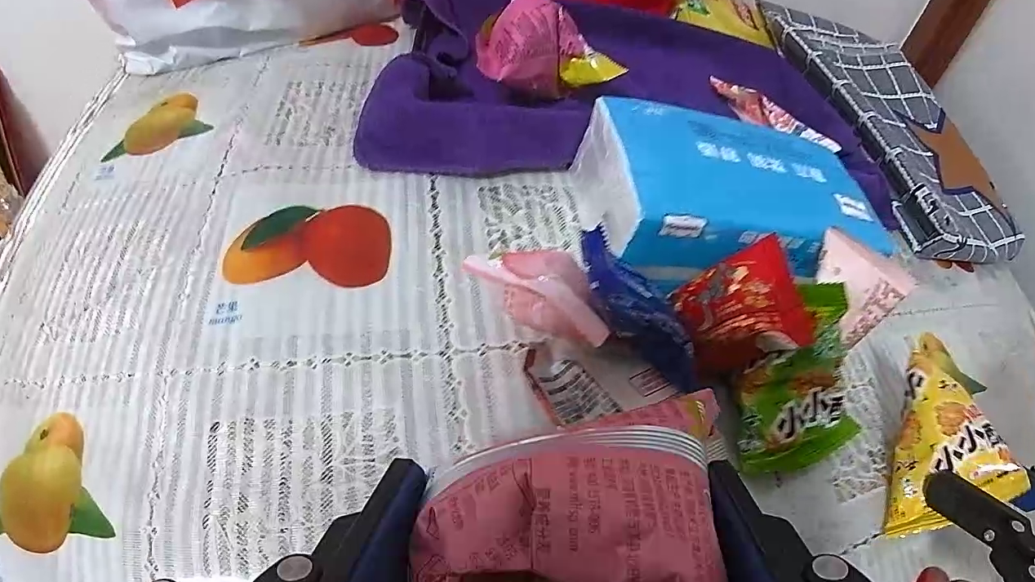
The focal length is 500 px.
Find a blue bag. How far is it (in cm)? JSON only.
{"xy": [636, 304], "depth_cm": 16.6}
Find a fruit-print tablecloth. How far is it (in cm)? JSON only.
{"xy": [162, 344], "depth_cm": 16.5}
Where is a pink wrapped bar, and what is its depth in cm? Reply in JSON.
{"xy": [766, 108], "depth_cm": 33.8}
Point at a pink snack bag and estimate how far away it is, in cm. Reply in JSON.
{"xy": [570, 532], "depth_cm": 8.8}
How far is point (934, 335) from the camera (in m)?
0.280
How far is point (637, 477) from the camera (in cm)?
9.5
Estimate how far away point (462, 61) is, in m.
0.311
